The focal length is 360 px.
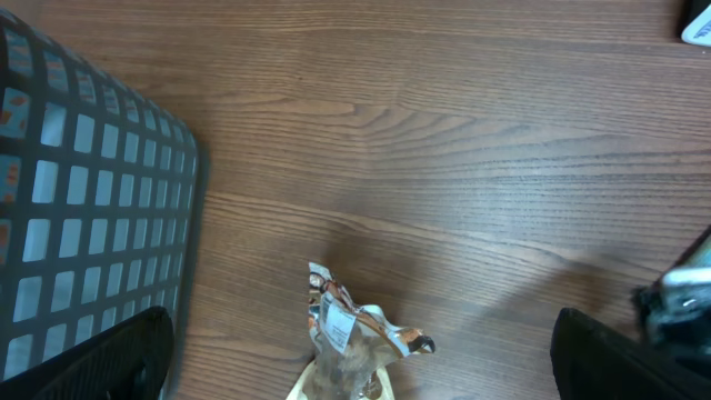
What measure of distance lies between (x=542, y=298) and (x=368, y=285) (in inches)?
6.94

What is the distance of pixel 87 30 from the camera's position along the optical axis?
48.3cm

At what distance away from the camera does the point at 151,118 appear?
0.314 meters

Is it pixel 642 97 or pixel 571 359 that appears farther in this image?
pixel 642 97

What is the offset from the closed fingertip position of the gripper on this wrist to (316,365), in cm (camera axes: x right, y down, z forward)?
(-4.2, 13.6, 27.8)

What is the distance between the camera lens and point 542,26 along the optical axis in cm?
37.4

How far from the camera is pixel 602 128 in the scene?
1.171ft

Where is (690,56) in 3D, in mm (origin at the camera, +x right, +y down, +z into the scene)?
(323, -141, 347)

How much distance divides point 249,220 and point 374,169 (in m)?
0.158

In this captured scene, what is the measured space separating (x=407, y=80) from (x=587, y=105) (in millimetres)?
184

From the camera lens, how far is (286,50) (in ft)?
1.399

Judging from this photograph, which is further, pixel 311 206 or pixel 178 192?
pixel 311 206

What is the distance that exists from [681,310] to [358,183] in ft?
1.059

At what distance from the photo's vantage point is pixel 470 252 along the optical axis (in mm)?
373

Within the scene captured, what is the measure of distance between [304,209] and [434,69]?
0.690 feet

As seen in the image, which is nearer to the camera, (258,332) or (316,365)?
(316,365)

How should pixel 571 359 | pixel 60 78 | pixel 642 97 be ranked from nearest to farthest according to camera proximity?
pixel 571 359, pixel 60 78, pixel 642 97

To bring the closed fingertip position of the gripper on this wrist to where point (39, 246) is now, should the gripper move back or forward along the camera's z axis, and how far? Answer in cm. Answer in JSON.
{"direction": "forward", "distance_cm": 12.8}

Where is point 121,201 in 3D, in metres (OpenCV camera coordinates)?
(-0.187, 0.000, 0.284)

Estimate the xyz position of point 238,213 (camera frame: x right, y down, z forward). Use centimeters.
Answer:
(-14.0, 1.4, 42.4)

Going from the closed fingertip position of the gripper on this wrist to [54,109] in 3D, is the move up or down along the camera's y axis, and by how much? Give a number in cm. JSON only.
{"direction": "up", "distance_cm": 9.1}

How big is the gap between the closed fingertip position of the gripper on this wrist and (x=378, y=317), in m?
0.215

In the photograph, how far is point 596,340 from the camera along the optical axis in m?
0.074

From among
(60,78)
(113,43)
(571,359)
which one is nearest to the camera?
(571,359)

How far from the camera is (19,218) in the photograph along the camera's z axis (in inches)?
8.27

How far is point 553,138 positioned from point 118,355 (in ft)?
1.297

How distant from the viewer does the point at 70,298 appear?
24.7 centimetres
